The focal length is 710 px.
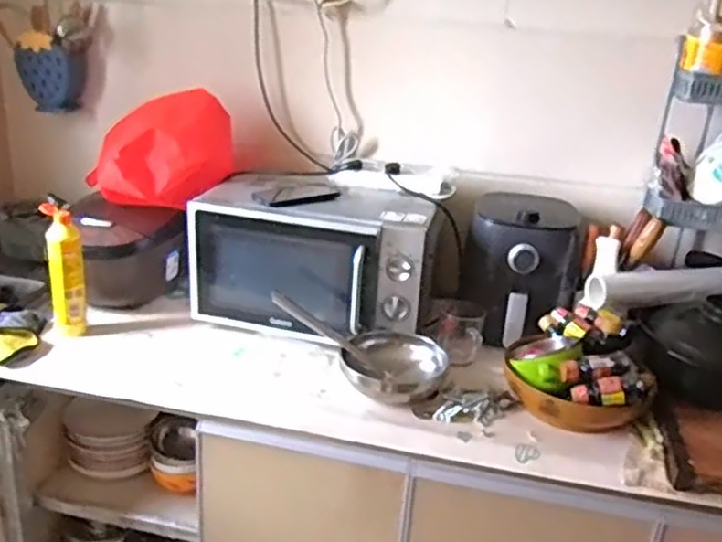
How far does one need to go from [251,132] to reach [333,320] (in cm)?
59.6

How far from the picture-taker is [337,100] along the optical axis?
1.505 m

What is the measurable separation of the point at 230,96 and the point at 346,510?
101.4cm

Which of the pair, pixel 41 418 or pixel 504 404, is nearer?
pixel 504 404

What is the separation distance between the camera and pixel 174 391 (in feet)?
3.811

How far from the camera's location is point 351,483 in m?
1.327

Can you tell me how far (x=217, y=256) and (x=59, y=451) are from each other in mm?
497

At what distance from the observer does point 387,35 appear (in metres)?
1.467

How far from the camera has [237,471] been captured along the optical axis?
50.75 inches

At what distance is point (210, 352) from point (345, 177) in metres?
0.440

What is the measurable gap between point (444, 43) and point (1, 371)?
1045 mm

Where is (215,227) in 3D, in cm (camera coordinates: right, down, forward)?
(-26.7, -8.0, 129.5)

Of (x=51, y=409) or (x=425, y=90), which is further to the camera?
(x=425, y=90)

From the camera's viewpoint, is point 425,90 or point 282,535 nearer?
point 282,535

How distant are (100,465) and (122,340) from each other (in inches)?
10.44

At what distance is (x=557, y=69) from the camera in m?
1.460

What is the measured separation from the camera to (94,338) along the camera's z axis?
1.316 metres

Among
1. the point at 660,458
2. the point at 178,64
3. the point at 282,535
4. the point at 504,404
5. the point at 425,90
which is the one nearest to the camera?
the point at 660,458

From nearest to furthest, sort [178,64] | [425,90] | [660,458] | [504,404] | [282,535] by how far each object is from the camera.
1. [660,458]
2. [504,404]
3. [282,535]
4. [425,90]
5. [178,64]

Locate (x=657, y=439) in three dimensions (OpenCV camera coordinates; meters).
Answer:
(0.447, 0.254, 1.071)

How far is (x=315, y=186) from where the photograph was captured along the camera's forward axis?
1390mm

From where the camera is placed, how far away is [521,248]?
4.197ft

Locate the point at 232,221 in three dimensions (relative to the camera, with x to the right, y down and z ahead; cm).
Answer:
(-23.1, -8.9, 127.7)
